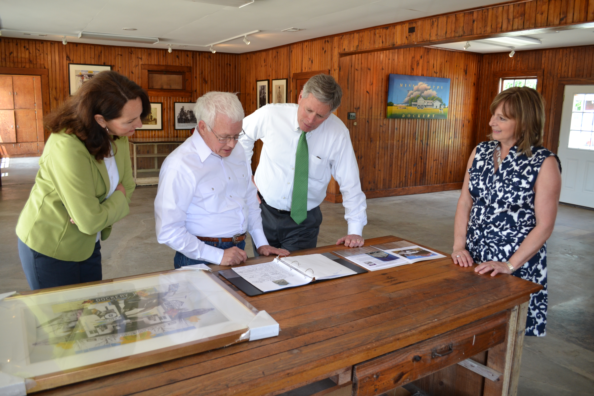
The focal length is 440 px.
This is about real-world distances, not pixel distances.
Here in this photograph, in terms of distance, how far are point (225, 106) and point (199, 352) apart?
1.04 m

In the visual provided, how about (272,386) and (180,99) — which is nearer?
(272,386)

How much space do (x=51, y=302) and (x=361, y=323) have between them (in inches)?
38.9

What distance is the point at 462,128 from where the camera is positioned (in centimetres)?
967

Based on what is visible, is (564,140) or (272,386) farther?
(564,140)

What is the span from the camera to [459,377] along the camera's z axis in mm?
2074

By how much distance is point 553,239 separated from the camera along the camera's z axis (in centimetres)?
598

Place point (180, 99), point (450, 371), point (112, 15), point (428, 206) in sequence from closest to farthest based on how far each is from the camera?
point (450, 371) → point (112, 15) → point (428, 206) → point (180, 99)

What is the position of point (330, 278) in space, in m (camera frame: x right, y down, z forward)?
(0.14, 0.33, 1.79)

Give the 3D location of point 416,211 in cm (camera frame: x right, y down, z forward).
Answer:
(203, 24, 742)

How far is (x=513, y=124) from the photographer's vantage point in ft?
6.89

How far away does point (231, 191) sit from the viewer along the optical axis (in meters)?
2.05

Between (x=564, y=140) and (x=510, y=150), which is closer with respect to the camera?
(x=510, y=150)

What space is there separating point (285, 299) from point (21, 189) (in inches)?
340

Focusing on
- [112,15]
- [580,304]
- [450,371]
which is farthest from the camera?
[112,15]

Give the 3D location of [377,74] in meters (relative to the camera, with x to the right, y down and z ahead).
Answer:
(1.52, -2.31, 8.21)

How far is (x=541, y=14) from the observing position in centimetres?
464

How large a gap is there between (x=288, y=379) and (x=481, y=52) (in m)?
9.98

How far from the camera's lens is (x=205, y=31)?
25.5 ft

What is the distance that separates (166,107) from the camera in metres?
10.3

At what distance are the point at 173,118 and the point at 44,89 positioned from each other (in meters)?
2.69

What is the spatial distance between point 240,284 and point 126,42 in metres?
8.94

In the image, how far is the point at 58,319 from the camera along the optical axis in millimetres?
1278
